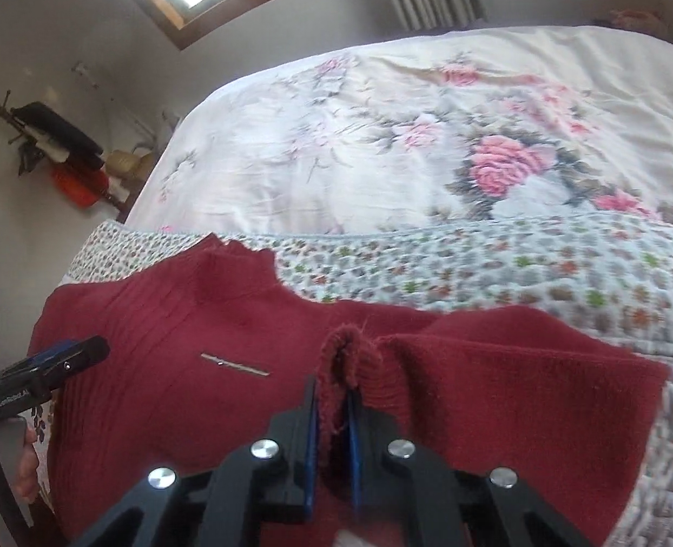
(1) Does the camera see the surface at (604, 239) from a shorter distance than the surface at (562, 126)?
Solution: yes
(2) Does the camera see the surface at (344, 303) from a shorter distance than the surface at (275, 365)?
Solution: no
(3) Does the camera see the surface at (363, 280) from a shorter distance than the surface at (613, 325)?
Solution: no
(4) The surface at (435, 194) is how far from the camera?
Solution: ~19.4 inches
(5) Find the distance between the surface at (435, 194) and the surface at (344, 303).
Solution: ~11.2 inches
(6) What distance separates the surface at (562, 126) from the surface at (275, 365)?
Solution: ~21.7 inches
